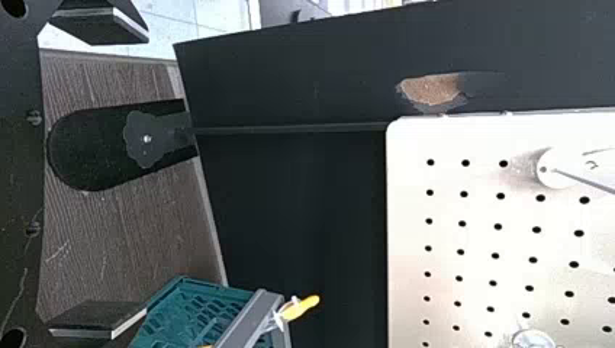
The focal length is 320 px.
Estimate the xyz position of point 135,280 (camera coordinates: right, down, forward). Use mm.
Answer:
(-196, 123, 354)

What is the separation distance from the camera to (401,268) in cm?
32.3

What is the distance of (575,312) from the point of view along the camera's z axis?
271mm

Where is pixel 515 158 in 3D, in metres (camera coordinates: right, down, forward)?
(0.172, -0.012, 0.257)

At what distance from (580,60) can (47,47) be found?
1231 mm

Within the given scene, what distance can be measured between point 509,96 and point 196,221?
0.401 meters

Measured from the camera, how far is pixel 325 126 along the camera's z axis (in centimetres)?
31.8

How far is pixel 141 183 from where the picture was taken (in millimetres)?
361

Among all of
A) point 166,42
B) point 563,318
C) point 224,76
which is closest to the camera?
point 563,318

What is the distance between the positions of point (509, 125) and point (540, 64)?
0.058 m

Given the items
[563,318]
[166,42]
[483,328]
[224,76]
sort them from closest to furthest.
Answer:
[563,318] → [483,328] → [224,76] → [166,42]

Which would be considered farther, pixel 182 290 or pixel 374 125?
pixel 182 290

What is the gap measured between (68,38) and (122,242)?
3.201 ft

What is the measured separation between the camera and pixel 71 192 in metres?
0.291

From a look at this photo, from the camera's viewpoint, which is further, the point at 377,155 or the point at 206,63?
the point at 206,63

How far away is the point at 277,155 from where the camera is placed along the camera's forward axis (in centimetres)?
38.6

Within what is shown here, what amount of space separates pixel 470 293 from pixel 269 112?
11.19 inches

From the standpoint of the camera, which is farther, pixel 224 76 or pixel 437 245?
pixel 224 76

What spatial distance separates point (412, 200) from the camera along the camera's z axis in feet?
0.982

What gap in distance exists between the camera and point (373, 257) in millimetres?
376

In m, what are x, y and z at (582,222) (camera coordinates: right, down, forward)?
(0.222, 0.040, 0.251)

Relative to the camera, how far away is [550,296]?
27.5 cm

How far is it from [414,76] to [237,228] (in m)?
0.310
